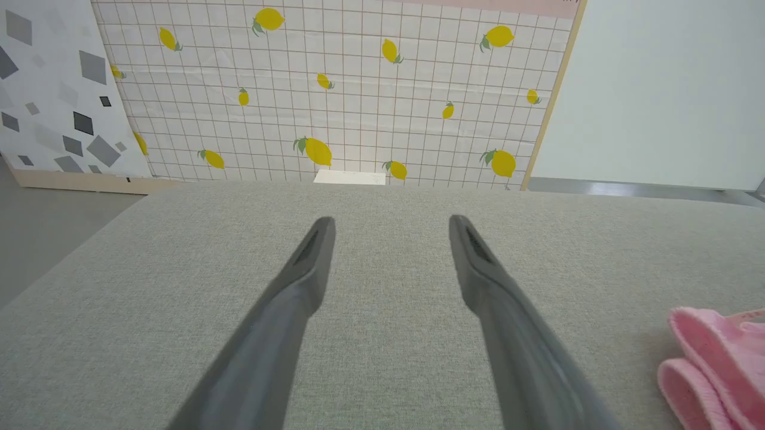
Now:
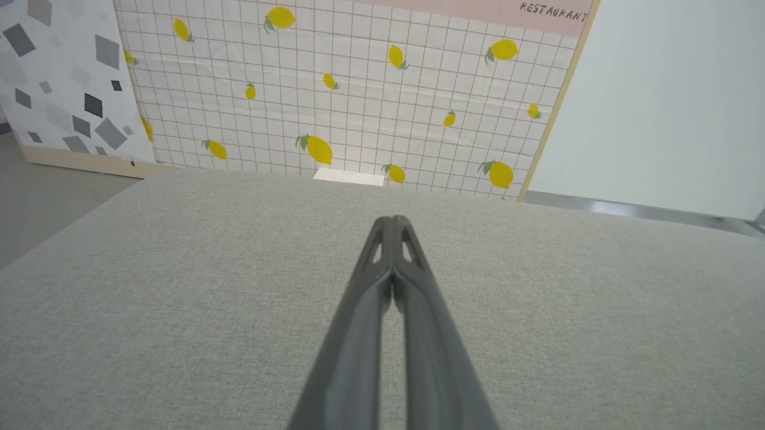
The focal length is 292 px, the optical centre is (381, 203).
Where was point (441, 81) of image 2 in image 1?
[437, 73]
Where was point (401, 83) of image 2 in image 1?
[396, 78]
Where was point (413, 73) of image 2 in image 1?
[408, 66]
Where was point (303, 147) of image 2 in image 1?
[302, 150]
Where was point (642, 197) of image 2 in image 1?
[643, 175]
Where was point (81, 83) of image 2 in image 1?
[69, 101]
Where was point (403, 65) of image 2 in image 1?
[397, 60]
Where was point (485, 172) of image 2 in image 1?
[487, 162]
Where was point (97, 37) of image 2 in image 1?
[81, 53]
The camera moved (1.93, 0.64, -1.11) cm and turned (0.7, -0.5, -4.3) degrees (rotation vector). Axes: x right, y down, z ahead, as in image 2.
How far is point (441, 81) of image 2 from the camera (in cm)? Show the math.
Match in image 1: (437, 73)
Lens distortion: small
With the camera's turn undone = (437, 73) rotated by (-0.7, 0.5, 4.3) degrees = (449, 82)
Disparity in x = 449 - 441 = 8 px, too small to triangulate
Depth ~ 80.0 cm
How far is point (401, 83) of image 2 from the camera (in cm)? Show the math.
Match in image 1: (396, 78)
Lens distortion: small
With the camera's turn undone = (396, 78) rotated by (-0.7, 0.5, 4.3) degrees = (408, 84)
Disparity in x = 408 - 401 = 7 px, too small to triangulate
Depth ~ 81.1 cm
